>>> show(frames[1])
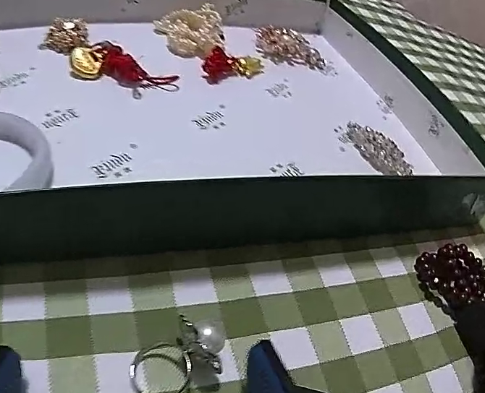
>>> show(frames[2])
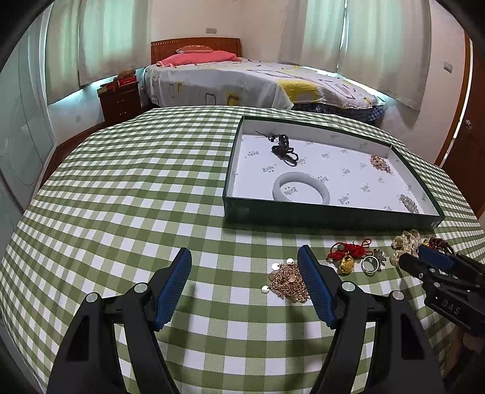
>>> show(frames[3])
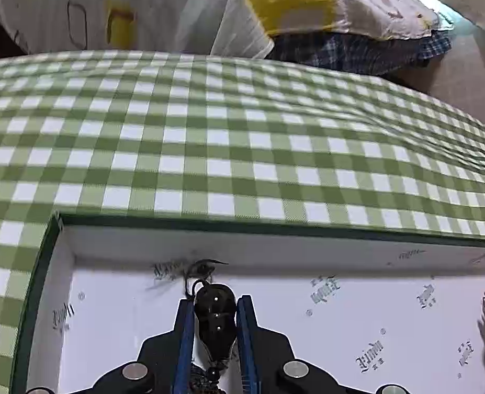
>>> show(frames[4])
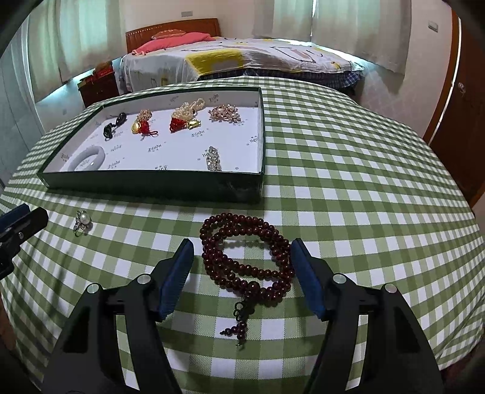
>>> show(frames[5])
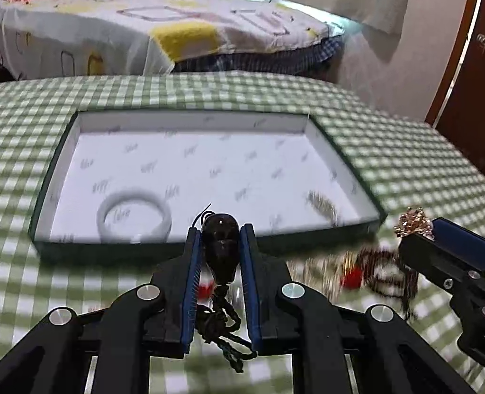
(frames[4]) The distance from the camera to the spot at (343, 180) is 179 millimetres.
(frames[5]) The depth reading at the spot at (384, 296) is 241 millimetres.
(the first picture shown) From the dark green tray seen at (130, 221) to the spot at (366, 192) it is 86 millimetres.
